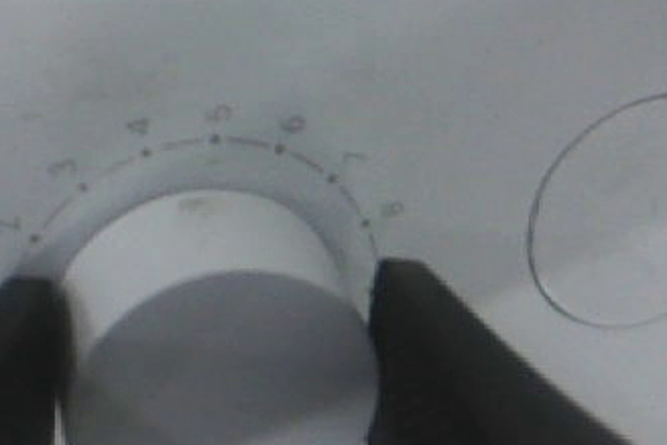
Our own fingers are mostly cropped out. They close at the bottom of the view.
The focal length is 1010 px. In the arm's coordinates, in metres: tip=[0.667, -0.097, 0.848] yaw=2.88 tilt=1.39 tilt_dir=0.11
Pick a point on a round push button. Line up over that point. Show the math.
Round push button: at (641, 210)
Where the gripper would land: (235, 423)
Error right in the picture ≈ -0.018 m, ignoring height (the point only appears right of the landing spot because of the viewpoint)
Error up in the picture ≈ 0.003 m
Picture right, in the arm's axes = (cos(yaw), sin(yaw)) = (cos(2.88), sin(2.88)) = (-0.966, 0.259)
Picture up, in the arm's axes = (-sin(yaw), cos(yaw)) = (-0.259, -0.966)
Move = error right × picture right + error up × picture up = -0.018 × (-0.966, 0.259) + 0.003 × (-0.259, -0.966) = (0.017, -0.008) m
Goal = tip + move = (0.667, -0.097) + (0.017, -0.008) = (0.684, -0.105) m
Distance to move = √(0.017² + (-0.008)²) = 0.019 m
Lined up to begin with (within 0.02 m)? 0.019 < 0.02, so yes
